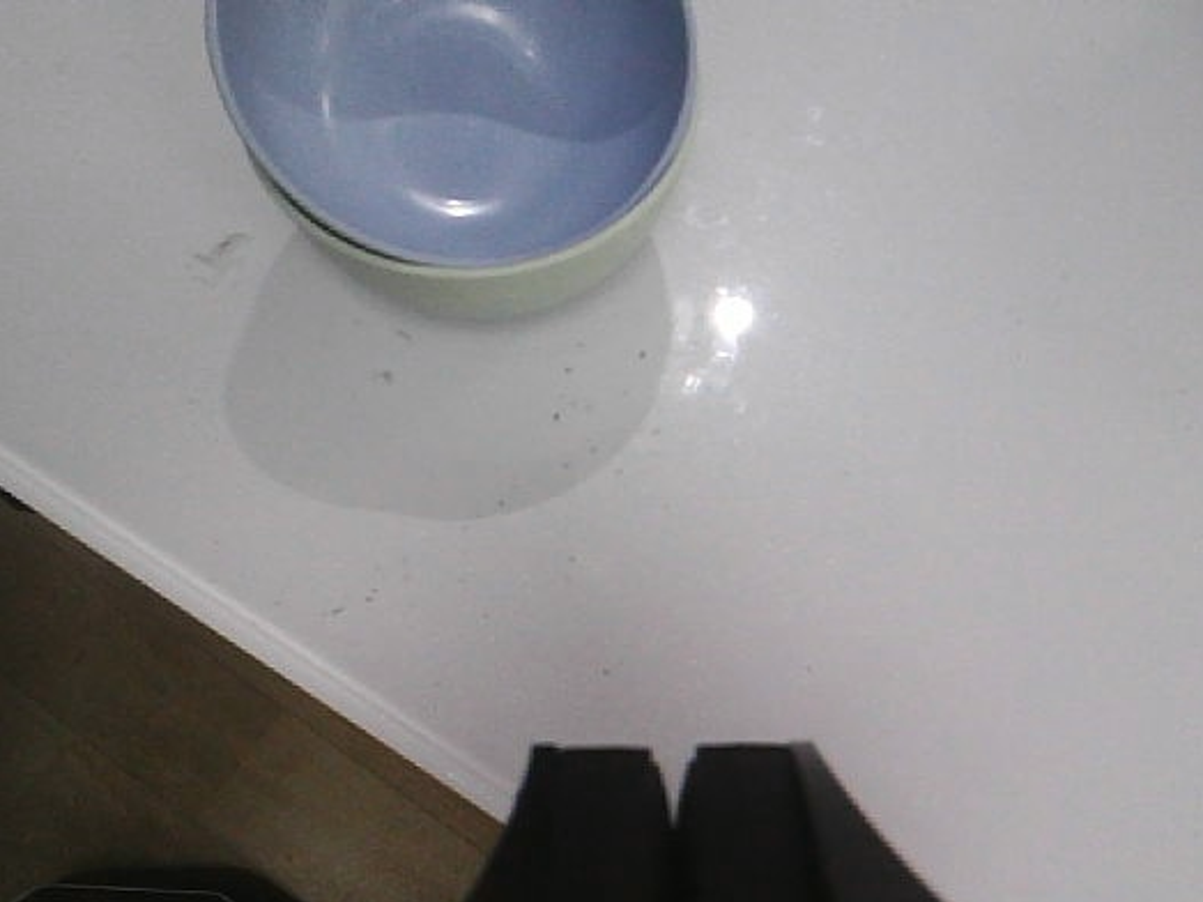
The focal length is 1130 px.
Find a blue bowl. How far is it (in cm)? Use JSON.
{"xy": [447, 132], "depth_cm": 38.0}
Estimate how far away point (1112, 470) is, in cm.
35.8
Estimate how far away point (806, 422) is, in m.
0.361
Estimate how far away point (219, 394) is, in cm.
35.7
